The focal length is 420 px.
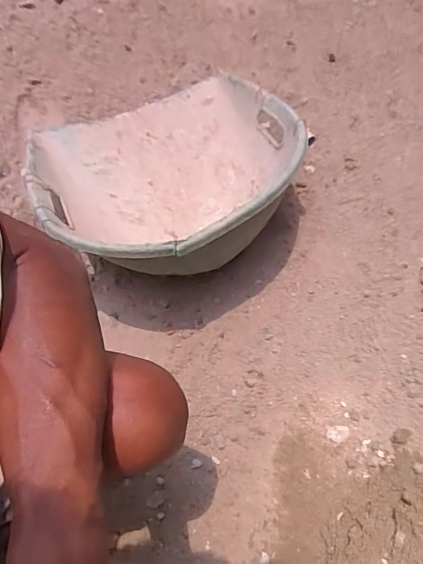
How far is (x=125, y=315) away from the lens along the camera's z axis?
725mm

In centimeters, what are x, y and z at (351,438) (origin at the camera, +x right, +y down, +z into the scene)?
(21.3, 24.1, 57.7)

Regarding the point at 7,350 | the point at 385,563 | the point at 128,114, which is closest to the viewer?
the point at 7,350

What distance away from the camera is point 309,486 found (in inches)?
21.06

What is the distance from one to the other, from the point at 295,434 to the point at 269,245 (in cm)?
32.0

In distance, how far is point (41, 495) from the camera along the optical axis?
9.44 inches

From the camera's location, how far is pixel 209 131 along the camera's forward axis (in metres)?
0.850

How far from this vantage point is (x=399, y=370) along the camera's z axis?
0.618m

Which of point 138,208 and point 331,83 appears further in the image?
point 331,83

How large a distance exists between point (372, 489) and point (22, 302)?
0.478m

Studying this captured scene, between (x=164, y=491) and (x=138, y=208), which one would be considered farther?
(x=138, y=208)

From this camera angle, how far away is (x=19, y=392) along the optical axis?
27.8 centimetres

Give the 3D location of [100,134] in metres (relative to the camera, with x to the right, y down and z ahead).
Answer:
(-0.174, -0.217, 0.847)

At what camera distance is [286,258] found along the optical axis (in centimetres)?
73.5

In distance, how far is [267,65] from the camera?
94.0 centimetres

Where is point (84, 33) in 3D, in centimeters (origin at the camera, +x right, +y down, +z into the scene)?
(-21.6, -41.9, 98.7)

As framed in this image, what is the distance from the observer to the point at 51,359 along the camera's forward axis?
0.290m

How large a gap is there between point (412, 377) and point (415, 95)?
21.24 inches

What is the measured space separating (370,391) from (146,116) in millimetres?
615

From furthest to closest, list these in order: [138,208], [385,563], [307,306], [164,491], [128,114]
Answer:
1. [128,114]
2. [138,208]
3. [307,306]
4. [164,491]
5. [385,563]

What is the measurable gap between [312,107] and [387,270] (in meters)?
0.333

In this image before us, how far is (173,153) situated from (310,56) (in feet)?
1.126

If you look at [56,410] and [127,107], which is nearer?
[56,410]
